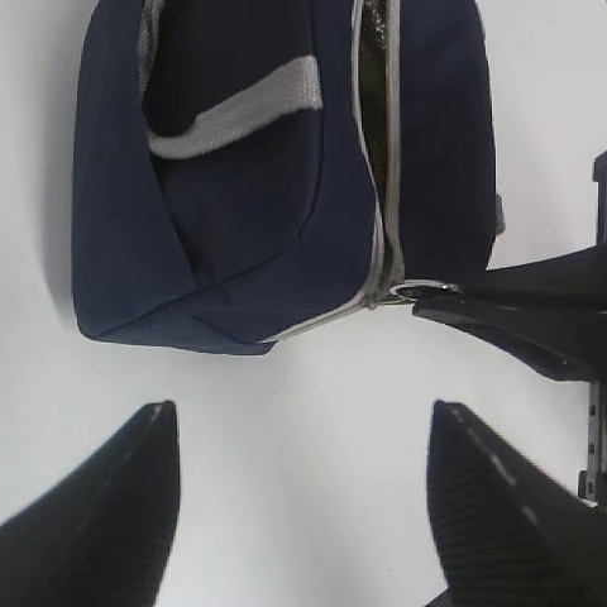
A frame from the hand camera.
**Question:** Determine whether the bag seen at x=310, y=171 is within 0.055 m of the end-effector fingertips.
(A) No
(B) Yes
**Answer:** (A) No

